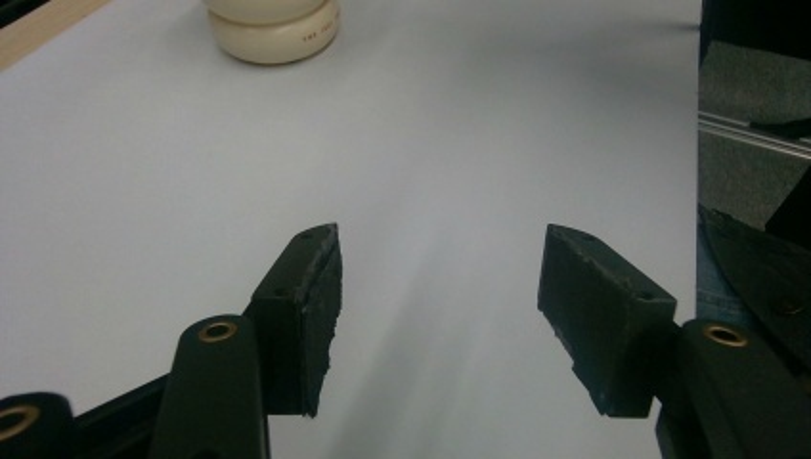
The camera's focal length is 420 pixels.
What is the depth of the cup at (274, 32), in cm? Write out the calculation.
Actual size ≈ 9.0 cm
Endpoints: (213, 32), (335, 32)
Apparent size = 335 − 213 = 122 px
Distance = focal length × actual size / apparent size = 420 × 9.0 / 122 = 31.0 cm
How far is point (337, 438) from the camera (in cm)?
17.5
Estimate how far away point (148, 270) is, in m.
0.22
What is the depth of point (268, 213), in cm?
24.0
